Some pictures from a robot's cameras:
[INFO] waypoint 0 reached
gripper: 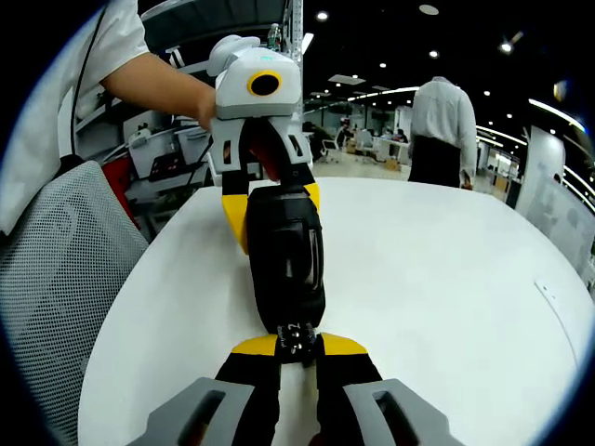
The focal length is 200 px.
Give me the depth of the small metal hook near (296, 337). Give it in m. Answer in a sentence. The photo places the small metal hook near (296, 337) at a depth of 0.116 m.
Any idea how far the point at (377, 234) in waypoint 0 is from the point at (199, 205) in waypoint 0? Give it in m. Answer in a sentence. The direct distance between the point at (377, 234) in waypoint 0 and the point at (199, 205) in waypoint 0 works out to 0.330 m.
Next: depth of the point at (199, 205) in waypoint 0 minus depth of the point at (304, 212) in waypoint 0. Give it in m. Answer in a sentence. From the camera, the point at (199, 205) in waypoint 0 is more distant than the point at (304, 212) in waypoint 0 by 0.227 m.
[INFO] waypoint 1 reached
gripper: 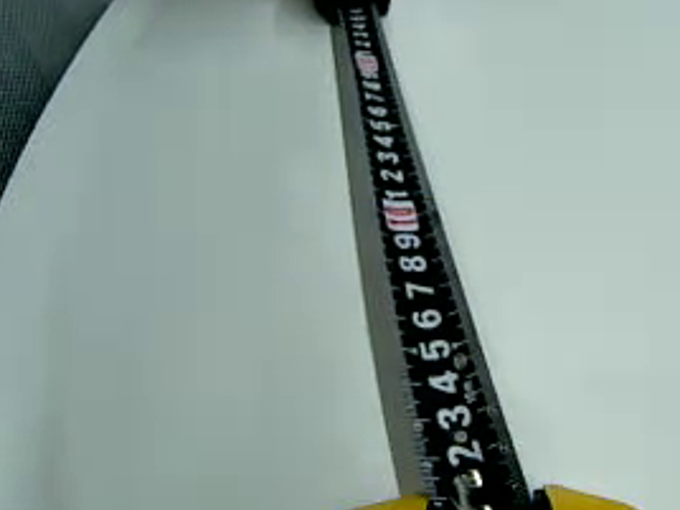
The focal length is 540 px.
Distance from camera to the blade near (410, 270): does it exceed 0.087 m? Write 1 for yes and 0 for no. 1
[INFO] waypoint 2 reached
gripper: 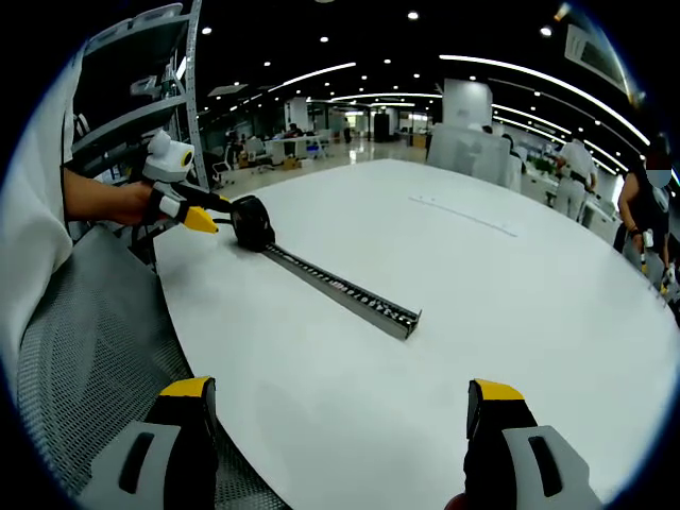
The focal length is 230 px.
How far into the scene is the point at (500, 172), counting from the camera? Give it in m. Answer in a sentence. In this image, the depth of the point at (500, 172) is roughly 0.833 m.
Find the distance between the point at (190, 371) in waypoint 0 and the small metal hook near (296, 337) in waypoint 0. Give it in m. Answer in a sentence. Going straight from the point at (190, 371) in waypoint 0 to the small metal hook near (296, 337) in waypoint 0 covers 0.082 m.
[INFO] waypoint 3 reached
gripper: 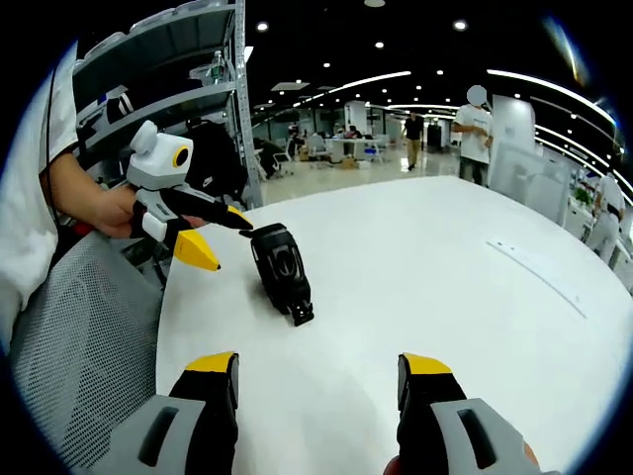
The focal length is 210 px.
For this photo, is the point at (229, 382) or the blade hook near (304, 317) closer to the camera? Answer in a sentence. When the point at (229, 382) and the blade hook near (304, 317) are compared by distance to the camera, the closer is the point at (229, 382).
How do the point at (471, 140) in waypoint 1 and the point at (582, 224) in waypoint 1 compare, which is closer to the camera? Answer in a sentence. Measured from the camera, the closer of the point at (471, 140) in waypoint 1 and the point at (582, 224) in waypoint 1 is the point at (582, 224) in waypoint 1.
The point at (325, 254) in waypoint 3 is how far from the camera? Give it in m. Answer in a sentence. The estimated depth of the point at (325, 254) in waypoint 3 from the camera is 0.343 m.
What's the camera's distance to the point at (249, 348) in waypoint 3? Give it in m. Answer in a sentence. From the look of it, the point at (249, 348) in waypoint 3 is 0.194 m from the camera.
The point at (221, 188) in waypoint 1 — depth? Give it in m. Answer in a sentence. The point at (221, 188) in waypoint 1 appears at a camera distance of 0.208 m.
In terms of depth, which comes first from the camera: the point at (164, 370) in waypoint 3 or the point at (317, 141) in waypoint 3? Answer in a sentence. In the comparison between the point at (164, 370) in waypoint 3 and the point at (317, 141) in waypoint 3, the closer to the camera is the point at (164, 370) in waypoint 3.
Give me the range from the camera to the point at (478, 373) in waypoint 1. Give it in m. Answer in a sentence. The z-distance from the camera to the point at (478, 373) in waypoint 1 is 0.142 m.
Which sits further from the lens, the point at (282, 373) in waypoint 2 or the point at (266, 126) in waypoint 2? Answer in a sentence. Of the point at (266, 126) in waypoint 2 and the point at (282, 373) in waypoint 2, the one sitting further away is the point at (266, 126) in waypoint 2.
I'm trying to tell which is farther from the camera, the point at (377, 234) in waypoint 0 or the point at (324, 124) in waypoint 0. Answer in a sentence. Of the point at (377, 234) in waypoint 0 and the point at (324, 124) in waypoint 0, the one sitting further away is the point at (324, 124) in waypoint 0.
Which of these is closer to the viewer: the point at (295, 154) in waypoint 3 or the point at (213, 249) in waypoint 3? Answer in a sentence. Looking at the point at (295, 154) in waypoint 3 and the point at (213, 249) in waypoint 3, the camera sits closer to the point at (213, 249) in waypoint 3.
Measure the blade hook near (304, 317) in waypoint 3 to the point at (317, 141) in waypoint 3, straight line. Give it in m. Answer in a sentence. The segment joining the blade hook near (304, 317) in waypoint 3 and the point at (317, 141) in waypoint 3 has a length of 5.394 m.
